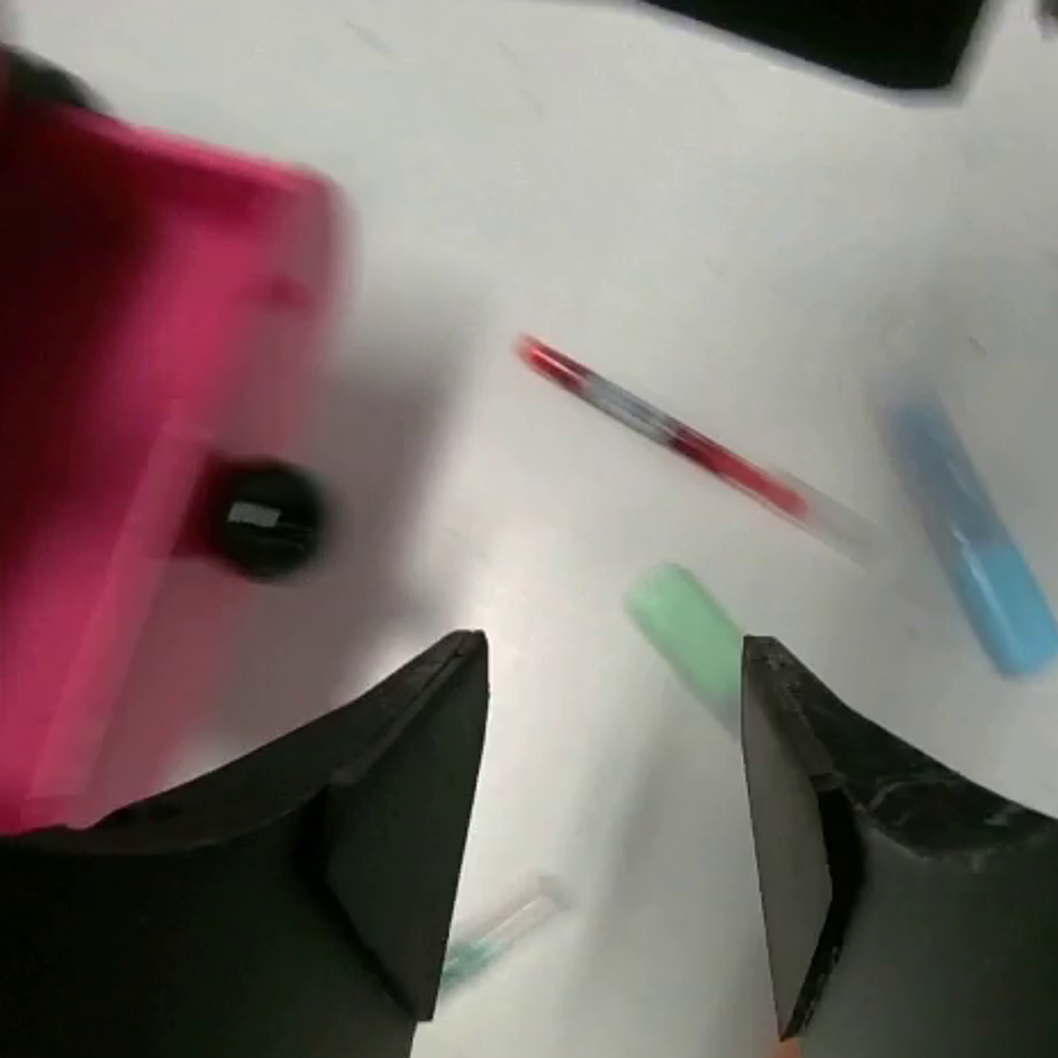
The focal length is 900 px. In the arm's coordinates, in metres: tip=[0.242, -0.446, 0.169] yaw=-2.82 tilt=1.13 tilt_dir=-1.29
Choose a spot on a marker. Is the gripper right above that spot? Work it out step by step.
Marker: pixel (783, 493)
Where the gripper would land: (587, 715)
Gap right in the image ~ 0.068 m
Gap up in the image ~ 0.078 m
Image right, in the arm's axes = (cos(yaw), sin(yaw)) = (cos(-2.82), sin(-2.82)) = (-0.949, -0.316)
Image up, in the arm's axes = (-sin(yaw), cos(yaw)) = (0.316, -0.949)
Move = gap right * image right + gap up * image up = 0.068 * (-0.949, -0.316) + 0.078 * (0.316, -0.949) = (-0.040, -0.096) m
New position = tip + move = (0.242, -0.446) + (-0.040, -0.096) = (0.202, -0.542) m
Distance to move = sqrt((-0.040)**2 + (-0.096)**2) = 0.104 m
Lined up (within 0.02 m)? 0.104 >= 0.02, so no
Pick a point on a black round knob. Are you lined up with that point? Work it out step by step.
Black round knob: pixel (265, 500)
Where the gripper would land: (587, 715)
Gap right in the image ~ -0.078 m
Gap up in the image ~ 0.042 m
Image right, in the arm's axes = (cos(yaw), sin(yaw)) = (cos(-2.82), sin(-2.82)) = (-0.949, -0.316)
Image up, in the arm's axes = (-sin(yaw), cos(yaw)) = (0.316, -0.949)
Move = gap right * image right + gap up * image up = -0.078 * (-0.949, -0.316) + 0.042 * (0.316, -0.949) = (0.087, -0.015) m
New position = tip + move = (0.242, -0.446) + (0.087, -0.015) = (0.329, -0.461) m
Distance to move = sqrt(0.087**2 + (-0.015)**2) = 0.088 m
Lined up (within 0.02 m)? 0.088 >= 0.02, so no
